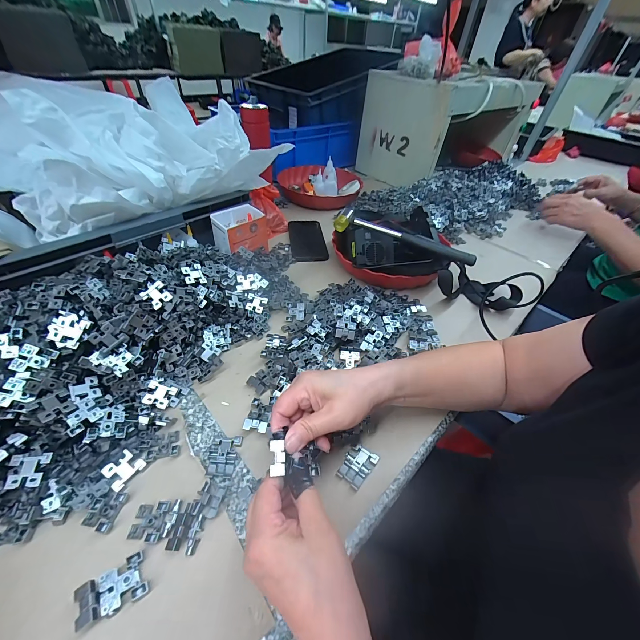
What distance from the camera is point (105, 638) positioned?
21.6 centimetres

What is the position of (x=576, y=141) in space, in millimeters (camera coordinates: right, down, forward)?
(1419, -991, 1557)

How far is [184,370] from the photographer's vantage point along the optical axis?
0.37 m

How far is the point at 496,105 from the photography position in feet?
2.99

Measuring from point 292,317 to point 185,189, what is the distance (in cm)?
27.1

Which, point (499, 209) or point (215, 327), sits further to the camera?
point (499, 209)

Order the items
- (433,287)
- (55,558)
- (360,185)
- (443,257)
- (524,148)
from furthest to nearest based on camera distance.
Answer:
(524,148), (360,185), (433,287), (443,257), (55,558)

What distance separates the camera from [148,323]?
0.35 metres

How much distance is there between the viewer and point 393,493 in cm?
30.1

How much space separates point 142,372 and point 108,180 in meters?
0.30

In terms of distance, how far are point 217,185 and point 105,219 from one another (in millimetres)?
183

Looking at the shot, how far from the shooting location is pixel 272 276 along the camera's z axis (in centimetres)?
52.8

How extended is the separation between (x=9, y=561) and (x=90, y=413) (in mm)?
126

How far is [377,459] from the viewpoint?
316 millimetres

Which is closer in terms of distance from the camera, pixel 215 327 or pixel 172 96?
pixel 215 327

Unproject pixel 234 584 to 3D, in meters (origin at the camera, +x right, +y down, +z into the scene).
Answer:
(-0.074, 0.229, 0.243)

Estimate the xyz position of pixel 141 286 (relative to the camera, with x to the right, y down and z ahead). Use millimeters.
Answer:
(-239, -45, 377)

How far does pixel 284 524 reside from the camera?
0.660ft

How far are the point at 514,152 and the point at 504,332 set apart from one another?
1244 mm

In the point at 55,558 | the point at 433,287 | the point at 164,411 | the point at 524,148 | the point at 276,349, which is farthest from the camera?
the point at 524,148

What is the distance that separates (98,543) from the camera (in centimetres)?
25.6

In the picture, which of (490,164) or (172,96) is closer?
(172,96)

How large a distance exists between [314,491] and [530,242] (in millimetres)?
851
